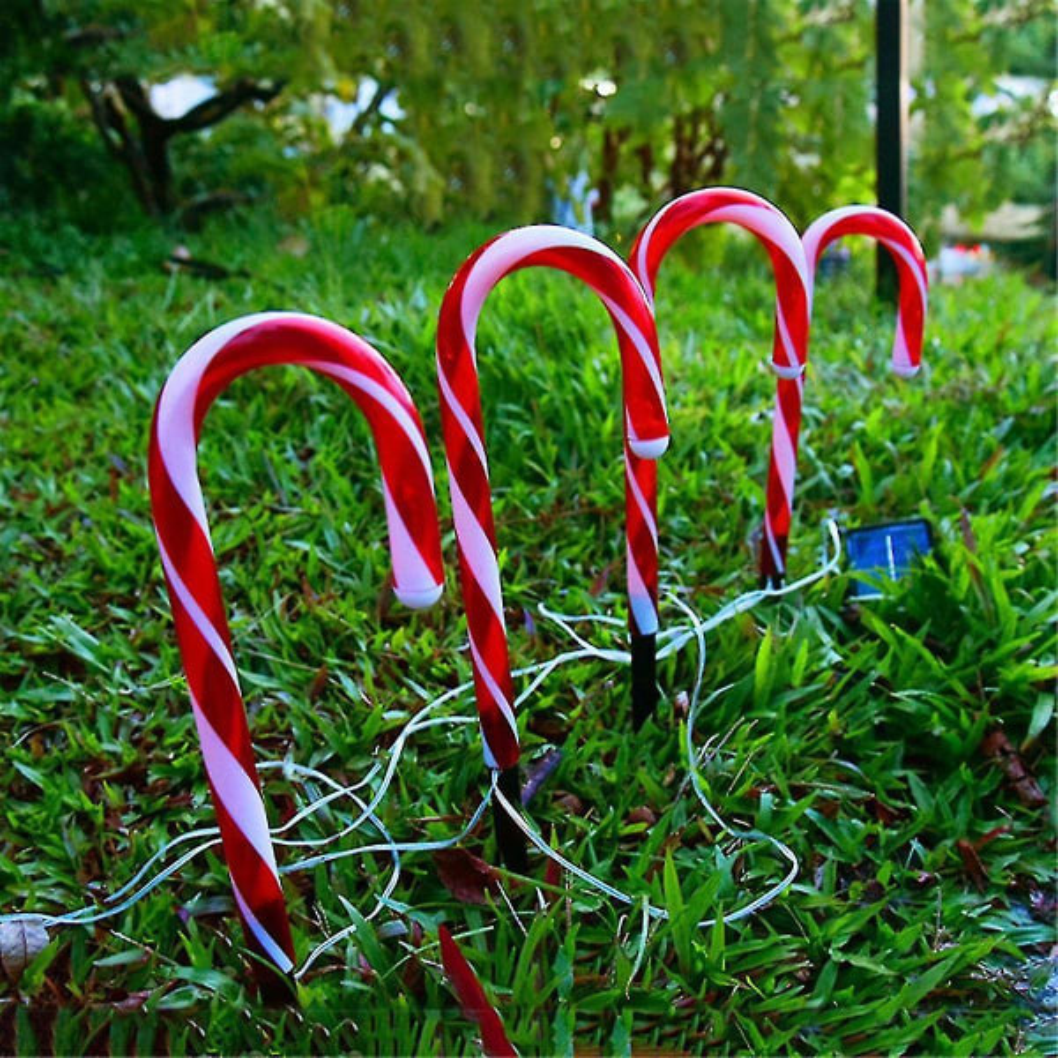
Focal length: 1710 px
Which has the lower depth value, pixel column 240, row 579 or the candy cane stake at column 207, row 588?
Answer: The candy cane stake at column 207, row 588
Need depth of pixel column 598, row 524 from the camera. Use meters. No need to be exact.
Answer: 1.5 m
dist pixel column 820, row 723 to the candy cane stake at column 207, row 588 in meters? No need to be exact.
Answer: 0.5 m
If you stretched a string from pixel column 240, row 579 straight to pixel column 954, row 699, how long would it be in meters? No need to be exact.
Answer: 0.6 m
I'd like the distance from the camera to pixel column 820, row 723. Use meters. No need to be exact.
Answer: 1.3 m
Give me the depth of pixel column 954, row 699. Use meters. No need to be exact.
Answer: 1.3 m
